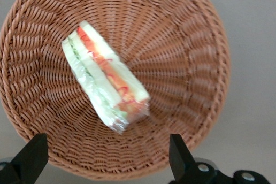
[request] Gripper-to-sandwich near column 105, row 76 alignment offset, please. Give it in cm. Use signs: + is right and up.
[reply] [-0.8, 3.8]
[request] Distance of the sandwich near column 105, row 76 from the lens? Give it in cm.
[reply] 21.3
